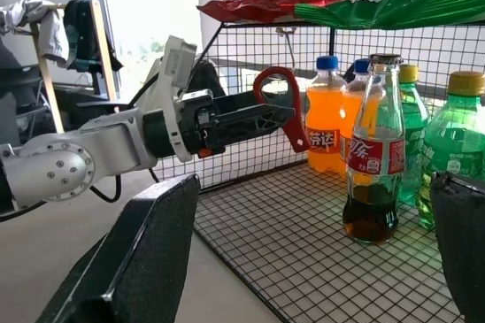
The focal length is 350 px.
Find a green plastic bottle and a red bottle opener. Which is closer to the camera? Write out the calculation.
Green plastic bottle: at (455, 134), depth ≈ 31.5 cm
Red bottle opener: at (289, 98), depth ≈ 35.9 cm
Comparison: 31.5 < 35.9
Closer to the camera: green plastic bottle
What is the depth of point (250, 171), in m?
0.51
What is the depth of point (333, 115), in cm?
45.8
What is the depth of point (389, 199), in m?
0.32
